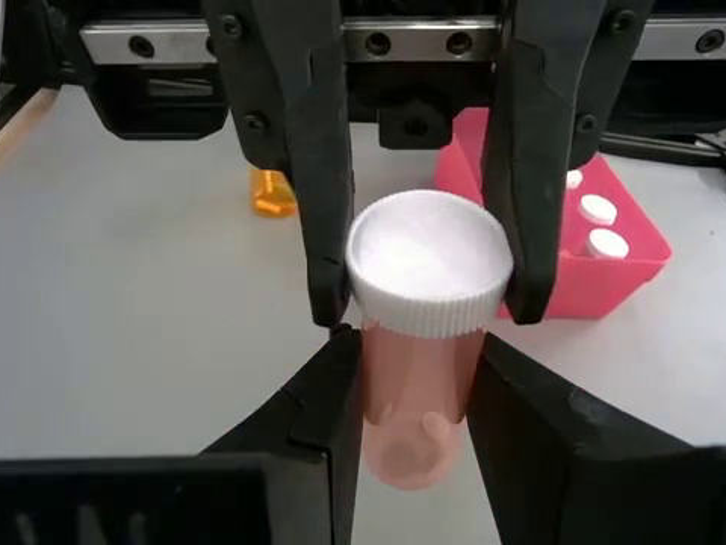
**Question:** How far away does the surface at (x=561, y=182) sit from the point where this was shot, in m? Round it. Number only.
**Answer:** 0.08

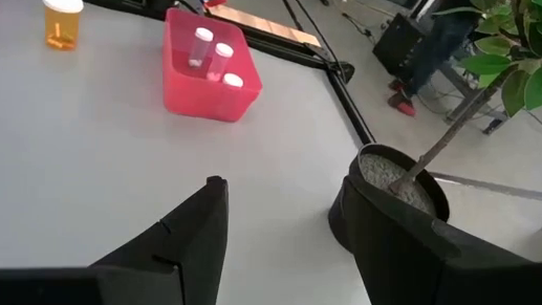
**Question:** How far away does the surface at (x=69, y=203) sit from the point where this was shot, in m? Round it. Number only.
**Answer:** 0.31

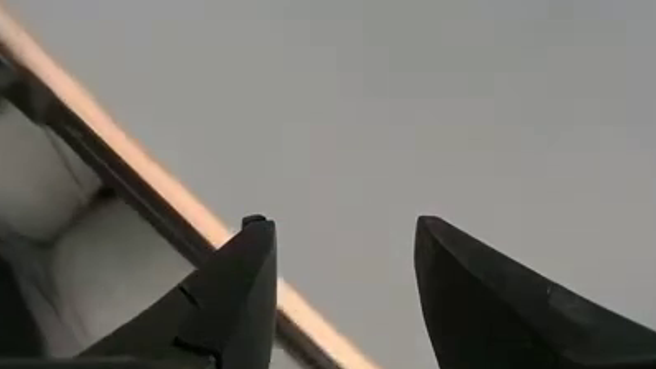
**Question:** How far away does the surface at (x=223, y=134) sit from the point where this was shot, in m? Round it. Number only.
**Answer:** 0.27

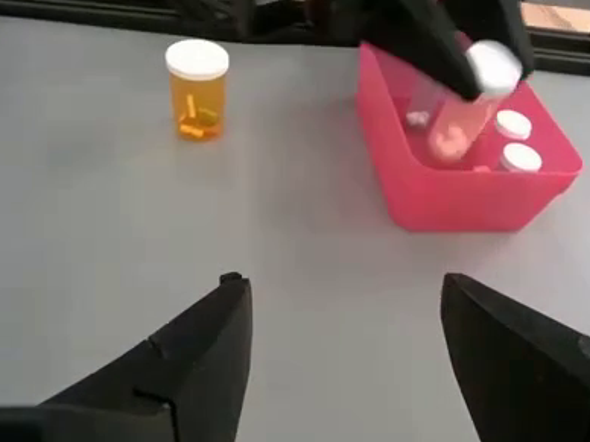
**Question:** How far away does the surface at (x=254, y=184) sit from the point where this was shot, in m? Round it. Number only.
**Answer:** 0.37

